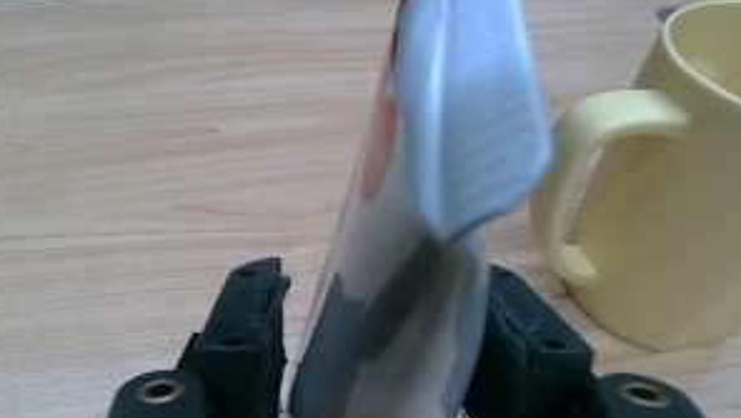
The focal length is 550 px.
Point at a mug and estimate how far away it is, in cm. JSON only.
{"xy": [707, 231], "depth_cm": 16.4}
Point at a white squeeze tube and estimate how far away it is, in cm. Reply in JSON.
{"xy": [456, 143], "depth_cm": 6.2}
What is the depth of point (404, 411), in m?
0.08
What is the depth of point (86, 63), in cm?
32.0
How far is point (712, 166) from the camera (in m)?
0.15
